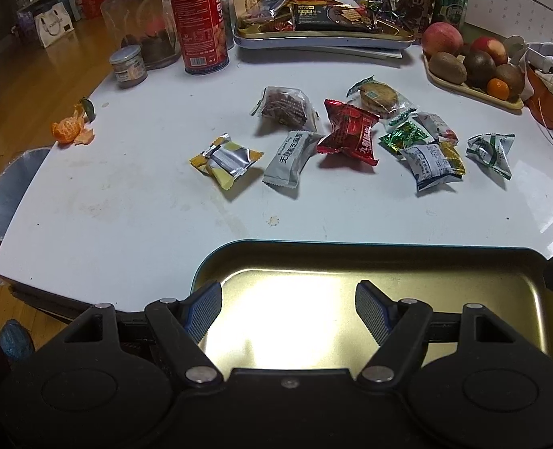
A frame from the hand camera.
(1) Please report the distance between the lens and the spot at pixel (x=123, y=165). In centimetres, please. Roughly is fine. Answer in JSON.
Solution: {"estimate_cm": 32}
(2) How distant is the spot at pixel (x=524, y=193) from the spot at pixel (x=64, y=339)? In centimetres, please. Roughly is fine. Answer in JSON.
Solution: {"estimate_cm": 42}
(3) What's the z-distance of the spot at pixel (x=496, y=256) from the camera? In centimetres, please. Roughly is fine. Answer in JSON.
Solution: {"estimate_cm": 20}
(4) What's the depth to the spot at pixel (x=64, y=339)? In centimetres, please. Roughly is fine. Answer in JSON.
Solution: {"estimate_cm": 7}
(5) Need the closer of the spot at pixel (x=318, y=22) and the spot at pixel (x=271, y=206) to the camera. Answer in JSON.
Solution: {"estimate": "spot at pixel (x=271, y=206)"}
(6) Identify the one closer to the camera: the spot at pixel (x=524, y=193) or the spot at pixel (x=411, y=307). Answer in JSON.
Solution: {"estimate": "spot at pixel (x=411, y=307)"}
